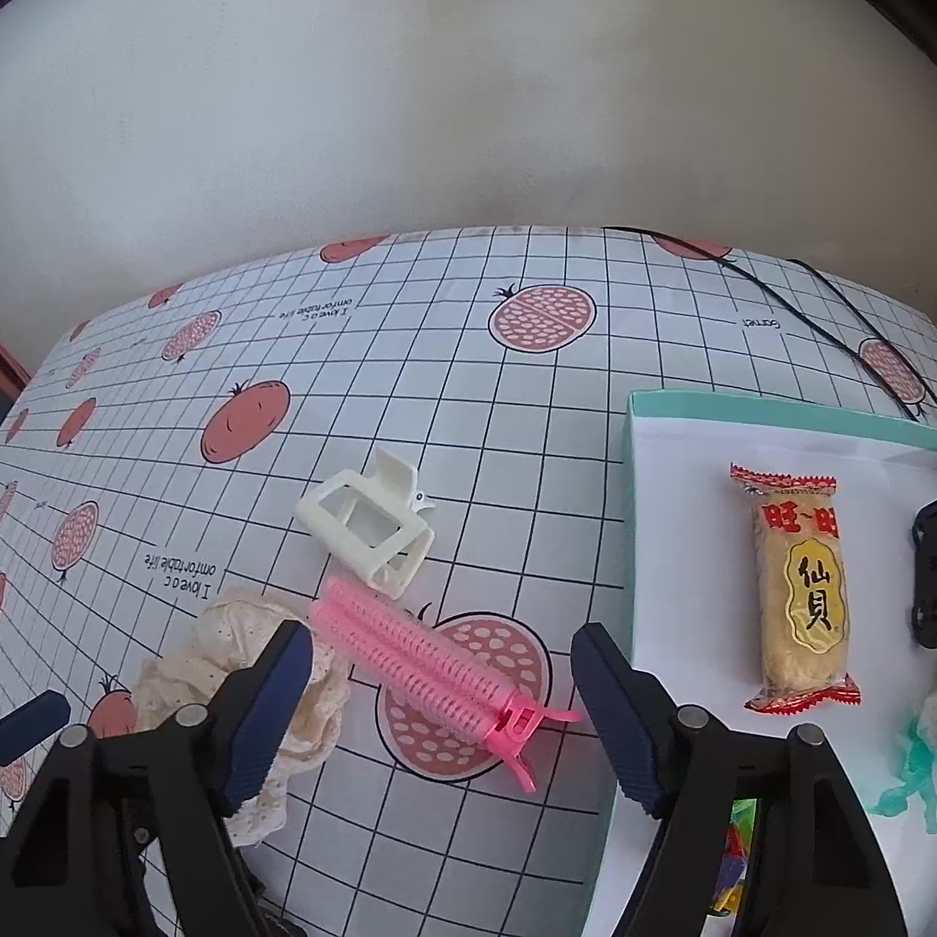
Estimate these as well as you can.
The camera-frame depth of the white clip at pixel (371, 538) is 0.173 m.
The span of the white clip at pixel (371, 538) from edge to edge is 0.053 m.
